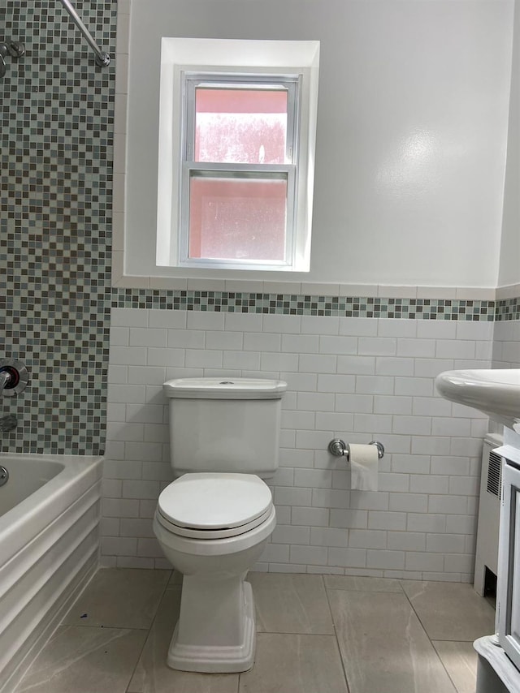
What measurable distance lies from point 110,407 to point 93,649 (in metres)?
0.91

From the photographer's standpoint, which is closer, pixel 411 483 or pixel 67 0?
pixel 67 0

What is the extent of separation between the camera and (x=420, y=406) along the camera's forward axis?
2127 millimetres

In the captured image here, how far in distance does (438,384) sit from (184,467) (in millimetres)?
1181

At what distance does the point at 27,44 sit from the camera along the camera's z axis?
82.1 inches

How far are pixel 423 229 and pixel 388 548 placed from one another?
1391 mm

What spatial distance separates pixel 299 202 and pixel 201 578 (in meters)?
1.68

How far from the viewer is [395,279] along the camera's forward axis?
83.7 inches

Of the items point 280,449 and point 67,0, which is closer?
point 67,0

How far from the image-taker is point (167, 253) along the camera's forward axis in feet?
7.54

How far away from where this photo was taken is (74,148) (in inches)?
82.7

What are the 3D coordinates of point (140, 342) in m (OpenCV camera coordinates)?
(-0.52, -0.02, 2.13)

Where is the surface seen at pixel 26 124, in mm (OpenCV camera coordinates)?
(-994, -945, 2092)

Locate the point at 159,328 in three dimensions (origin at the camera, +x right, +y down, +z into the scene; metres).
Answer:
(-0.44, -0.08, 2.13)

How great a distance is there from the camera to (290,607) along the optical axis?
1.89 meters

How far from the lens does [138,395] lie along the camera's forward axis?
2143mm

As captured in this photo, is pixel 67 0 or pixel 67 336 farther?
pixel 67 336

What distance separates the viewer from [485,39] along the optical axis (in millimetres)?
2062

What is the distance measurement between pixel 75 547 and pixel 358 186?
1845mm

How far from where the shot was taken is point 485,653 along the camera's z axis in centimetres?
118

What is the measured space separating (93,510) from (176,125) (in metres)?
1.78
